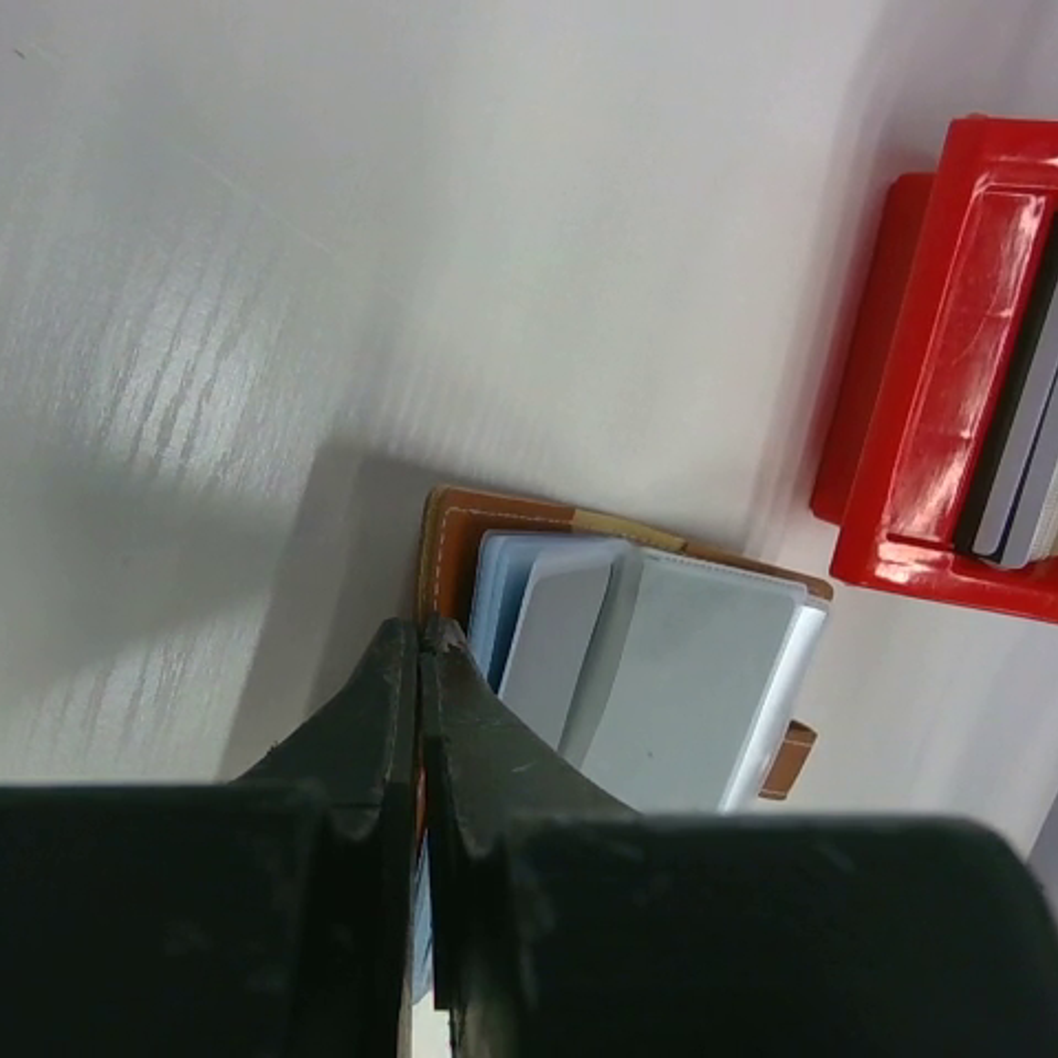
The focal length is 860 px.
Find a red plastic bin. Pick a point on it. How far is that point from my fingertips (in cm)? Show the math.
Where the fingertips would meet: pixel (422, 641), depth ≈ 14.9 cm
Red plastic bin: pixel (962, 236), depth ≈ 20.7 cm
Ahead = object depth − fingertip depth = 20.7 − 14.9 = 5.8 cm
Right of the fingertips ≈ 13.2 cm
Down from the fingertips ≈ -9.1 cm
Distance = √(ahead² + right² + down²) = √(5.8² + 13.2² + (-9.1)²) = 17.0 cm
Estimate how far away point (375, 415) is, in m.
0.158
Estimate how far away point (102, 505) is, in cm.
13.2
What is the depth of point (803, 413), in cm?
25.0
